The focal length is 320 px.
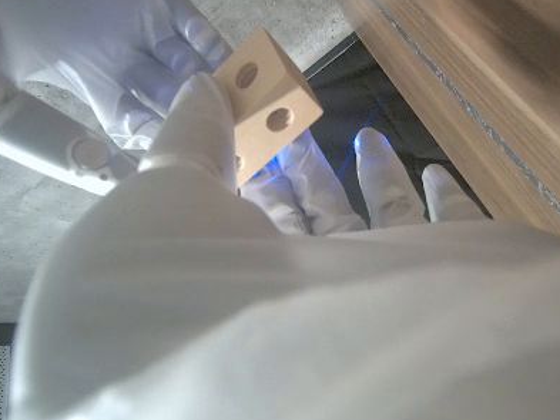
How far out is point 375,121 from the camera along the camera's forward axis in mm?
635

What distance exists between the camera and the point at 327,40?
31.88 inches

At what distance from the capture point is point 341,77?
0.73 meters

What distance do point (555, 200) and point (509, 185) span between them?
84 millimetres

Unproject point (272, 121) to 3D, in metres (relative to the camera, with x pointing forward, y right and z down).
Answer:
(0.131, -0.002, -0.033)

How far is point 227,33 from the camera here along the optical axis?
742mm

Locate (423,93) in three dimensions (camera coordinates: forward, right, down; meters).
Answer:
(0.416, 0.203, -0.151)

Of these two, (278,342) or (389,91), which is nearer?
(278,342)

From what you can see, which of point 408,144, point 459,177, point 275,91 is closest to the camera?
point 275,91

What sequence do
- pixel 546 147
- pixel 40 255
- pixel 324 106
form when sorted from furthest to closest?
pixel 40 255, pixel 324 106, pixel 546 147

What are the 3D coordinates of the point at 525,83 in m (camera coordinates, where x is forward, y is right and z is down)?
(0.165, 0.146, -0.070)

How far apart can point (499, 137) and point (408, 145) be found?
335 millimetres

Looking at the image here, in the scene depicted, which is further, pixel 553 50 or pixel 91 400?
pixel 553 50

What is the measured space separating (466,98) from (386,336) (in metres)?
0.30

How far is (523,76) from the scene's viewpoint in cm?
16.2

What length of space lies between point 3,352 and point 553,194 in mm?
1685

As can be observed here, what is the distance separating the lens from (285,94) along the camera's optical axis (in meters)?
0.12

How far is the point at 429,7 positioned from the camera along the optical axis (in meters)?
0.24

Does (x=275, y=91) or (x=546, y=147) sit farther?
(x=546, y=147)

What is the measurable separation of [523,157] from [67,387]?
289 mm

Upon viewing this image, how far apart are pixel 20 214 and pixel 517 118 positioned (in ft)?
3.79

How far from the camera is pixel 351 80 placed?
27.97 inches

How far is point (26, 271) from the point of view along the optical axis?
118.7cm
